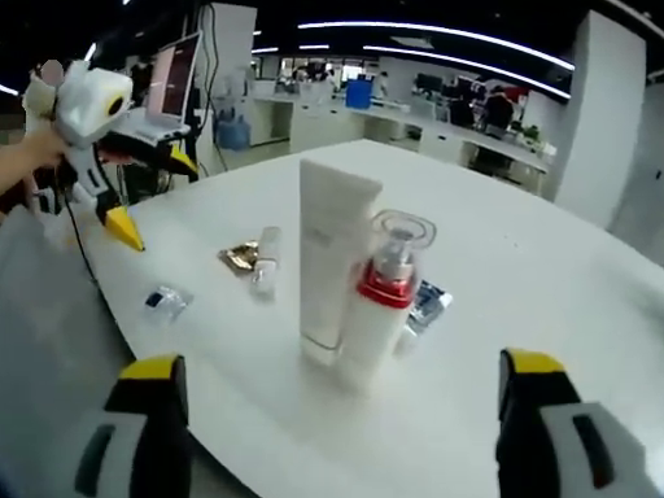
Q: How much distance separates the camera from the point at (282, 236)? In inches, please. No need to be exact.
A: 16 inches
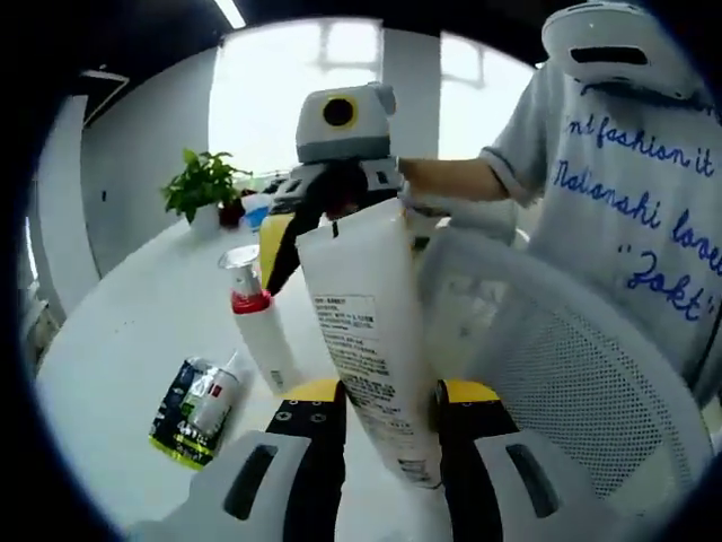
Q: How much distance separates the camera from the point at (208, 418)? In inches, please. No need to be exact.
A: 6 inches
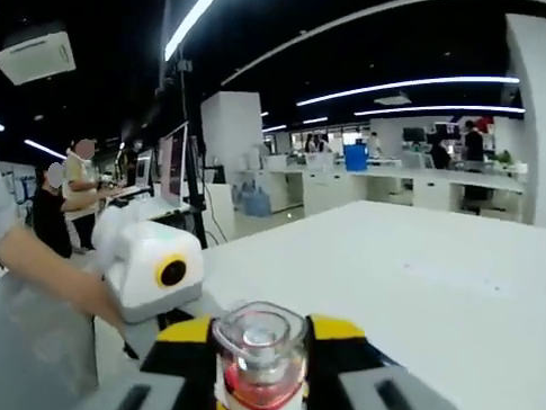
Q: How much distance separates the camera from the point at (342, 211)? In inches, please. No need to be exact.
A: 39 inches
